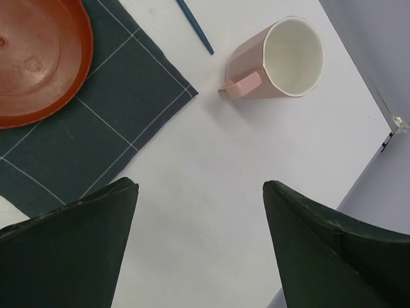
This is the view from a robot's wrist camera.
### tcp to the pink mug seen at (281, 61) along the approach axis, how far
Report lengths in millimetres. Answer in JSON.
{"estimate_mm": 216}

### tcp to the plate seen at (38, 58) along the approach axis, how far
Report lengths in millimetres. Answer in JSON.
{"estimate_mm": 163}

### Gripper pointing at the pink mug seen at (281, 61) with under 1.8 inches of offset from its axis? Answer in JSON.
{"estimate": false}

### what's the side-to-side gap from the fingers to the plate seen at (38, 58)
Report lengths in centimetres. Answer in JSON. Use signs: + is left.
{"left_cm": 17.2}

